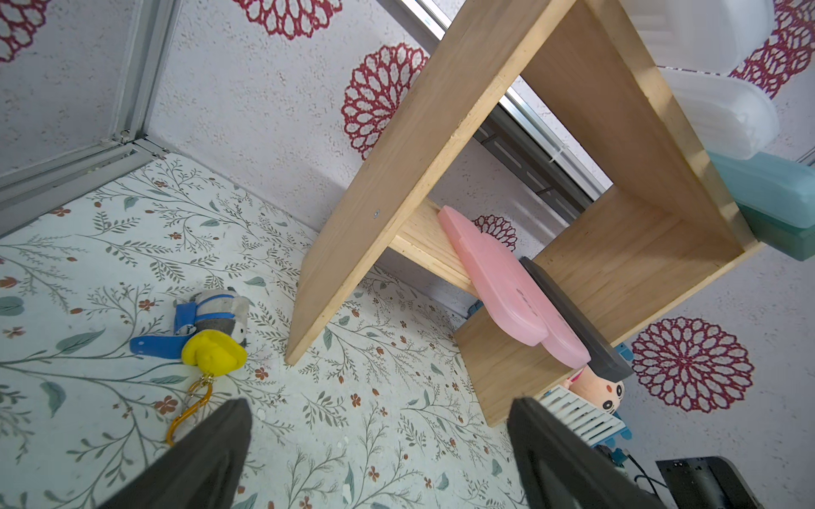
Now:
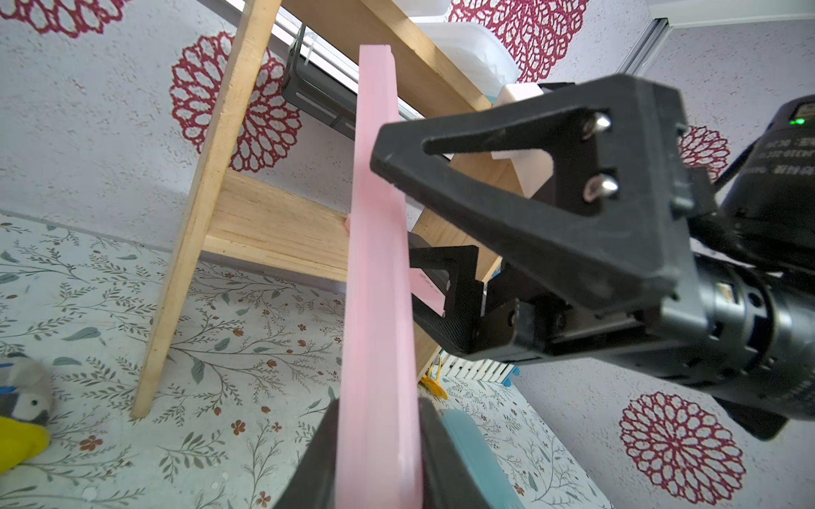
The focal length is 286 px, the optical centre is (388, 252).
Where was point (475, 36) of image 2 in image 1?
[737, 93]
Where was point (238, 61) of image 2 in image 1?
[484, 94]
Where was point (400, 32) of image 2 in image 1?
[642, 79]
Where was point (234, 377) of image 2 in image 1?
[352, 353]
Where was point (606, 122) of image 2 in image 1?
out of view
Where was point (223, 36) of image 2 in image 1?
[401, 46]
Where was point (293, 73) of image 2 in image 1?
hidden
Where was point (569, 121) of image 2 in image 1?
moved
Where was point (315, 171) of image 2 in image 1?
[443, 181]
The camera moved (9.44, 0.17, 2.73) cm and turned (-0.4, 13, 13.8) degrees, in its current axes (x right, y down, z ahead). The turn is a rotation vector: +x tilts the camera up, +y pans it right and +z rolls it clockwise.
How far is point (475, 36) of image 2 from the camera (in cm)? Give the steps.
Same point in image 1: (737, 93)
Lens distortion: small, but non-square pixels can throw off triangulation
Depth ≈ 22.5 cm
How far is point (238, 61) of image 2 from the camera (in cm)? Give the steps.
Same point in image 1: (484, 94)
Lens distortion: small, but non-square pixels can throw off triangulation
Depth ≈ 19.7 cm
